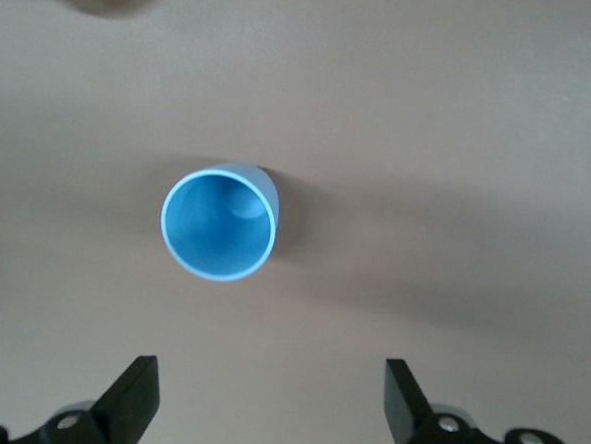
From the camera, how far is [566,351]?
0.39 m

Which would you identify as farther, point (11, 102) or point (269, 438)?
point (269, 438)

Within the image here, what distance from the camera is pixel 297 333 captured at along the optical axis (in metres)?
0.40

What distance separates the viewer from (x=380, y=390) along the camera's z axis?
41.6 cm

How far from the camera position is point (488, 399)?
0.41 m

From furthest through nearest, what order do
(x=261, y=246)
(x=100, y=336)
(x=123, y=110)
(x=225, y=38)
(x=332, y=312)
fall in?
(x=100, y=336) → (x=332, y=312) → (x=123, y=110) → (x=225, y=38) → (x=261, y=246)

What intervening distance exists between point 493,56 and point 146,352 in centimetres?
44.4

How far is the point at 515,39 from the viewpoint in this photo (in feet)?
1.01

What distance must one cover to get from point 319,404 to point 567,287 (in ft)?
0.93

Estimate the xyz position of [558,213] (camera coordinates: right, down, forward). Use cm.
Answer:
(24.0, -0.8, 34.6)

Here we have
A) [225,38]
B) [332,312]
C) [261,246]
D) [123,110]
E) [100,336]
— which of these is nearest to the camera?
[261,246]

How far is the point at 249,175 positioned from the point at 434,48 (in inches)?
7.31

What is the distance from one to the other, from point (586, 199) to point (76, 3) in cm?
47.4

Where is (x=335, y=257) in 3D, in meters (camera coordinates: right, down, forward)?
(0.039, 0.035, 0.374)

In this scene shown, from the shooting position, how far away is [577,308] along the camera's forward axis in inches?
14.67

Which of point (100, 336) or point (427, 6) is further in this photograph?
point (100, 336)

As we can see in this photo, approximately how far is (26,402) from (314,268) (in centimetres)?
38.6

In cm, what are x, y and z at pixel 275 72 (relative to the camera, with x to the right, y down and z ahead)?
(-1.7, -12.7, 32.9)

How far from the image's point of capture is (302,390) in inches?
16.66

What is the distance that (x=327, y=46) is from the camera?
12.59 inches

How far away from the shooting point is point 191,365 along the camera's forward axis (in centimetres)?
42.4

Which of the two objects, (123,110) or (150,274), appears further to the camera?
(150,274)

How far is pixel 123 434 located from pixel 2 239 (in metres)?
0.37
